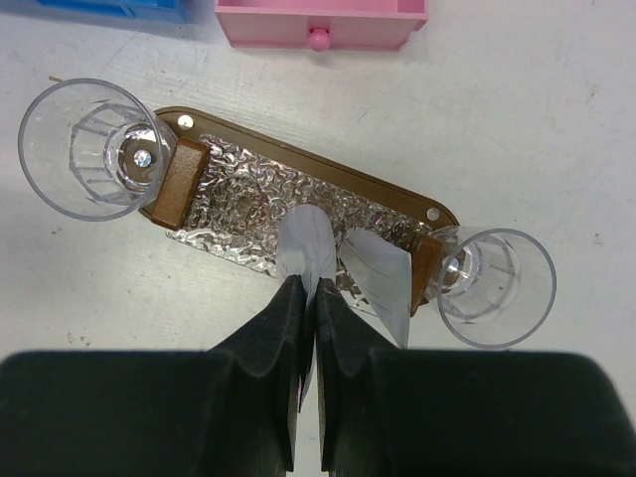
Along the viewing direction, how far away is point (606, 53), in mm?
=> 358 millimetres
Along the viewing direction, how far away is point (574, 256), in mm?
=> 385 millimetres
Along the viewing direction, how far away is point (450, 251), in mm?
=> 262 millimetres
Along the viewing direction, how far away is point (565, 260), in mm?
=> 385 millimetres
Along the viewing direction, how far away is point (376, 27), in mm?
=> 291 millimetres
Along the viewing direction, how far away is point (34, 180), in mm?
=> 229 millimetres
Give the depth of point (604, 21) relative to the camera. (Unit: mm)
=> 353 millimetres
How far are point (376, 27) and point (450, 251) from each other, in mm?
=> 176 millimetres
